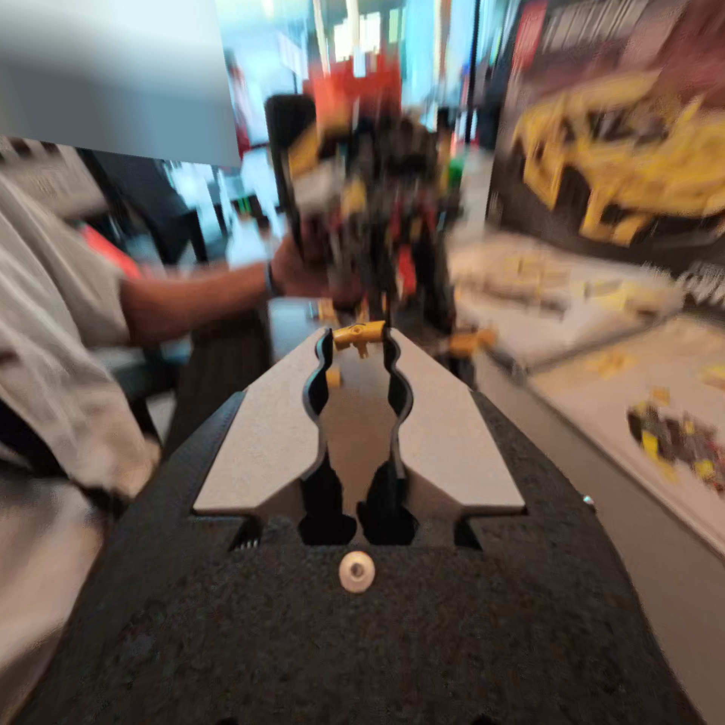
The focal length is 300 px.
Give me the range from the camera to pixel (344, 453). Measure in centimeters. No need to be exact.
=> 26 cm
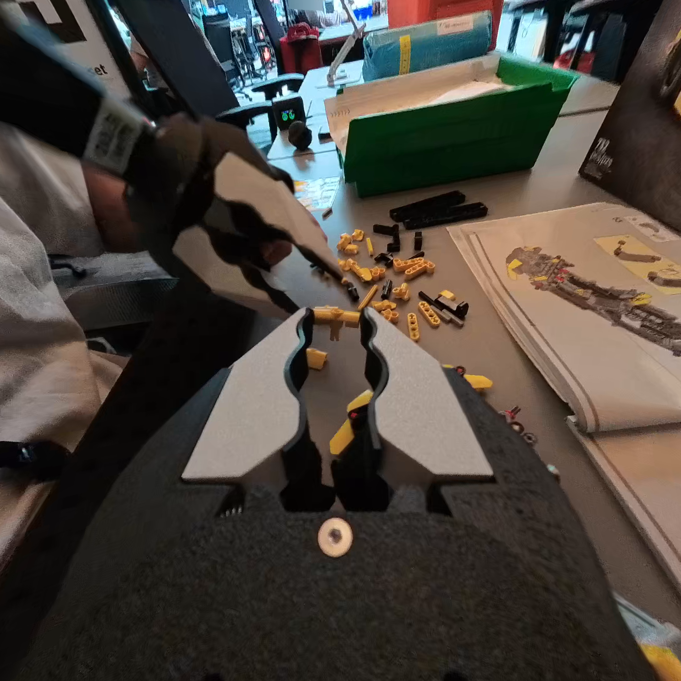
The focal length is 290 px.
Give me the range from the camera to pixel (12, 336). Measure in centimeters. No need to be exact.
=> 22 cm
